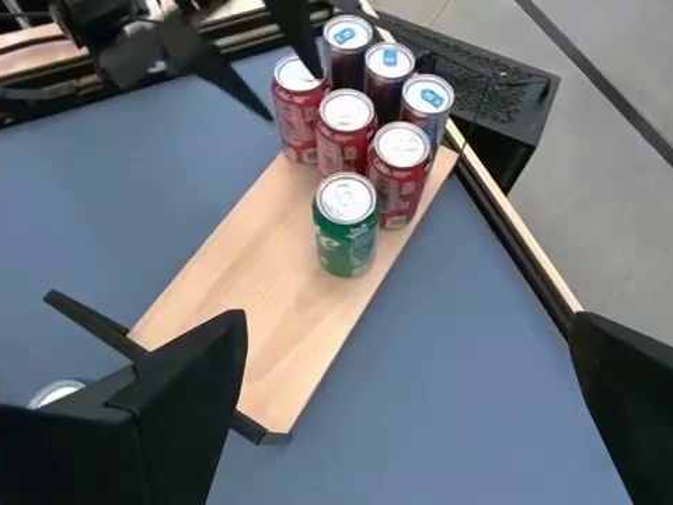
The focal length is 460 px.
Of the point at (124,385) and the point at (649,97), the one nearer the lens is the point at (124,385).
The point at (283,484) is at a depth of 45.1 centimeters.
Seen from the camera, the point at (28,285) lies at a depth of 54.5 centimeters.
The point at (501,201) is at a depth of 58.8 centimeters.
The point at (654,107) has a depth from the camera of 177.5 centimeters.
